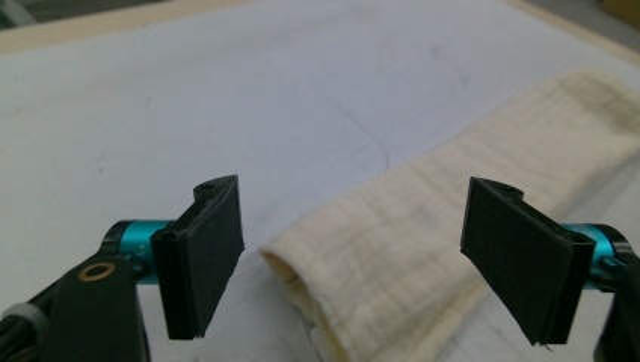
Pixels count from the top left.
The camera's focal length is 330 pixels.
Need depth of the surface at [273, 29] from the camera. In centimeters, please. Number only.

29.4

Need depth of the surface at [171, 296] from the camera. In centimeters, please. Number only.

6.9

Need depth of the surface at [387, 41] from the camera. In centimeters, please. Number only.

30.8

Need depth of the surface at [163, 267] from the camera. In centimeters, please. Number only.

6.8

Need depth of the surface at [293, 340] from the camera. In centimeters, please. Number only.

13.8

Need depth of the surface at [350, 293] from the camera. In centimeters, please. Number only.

13.0

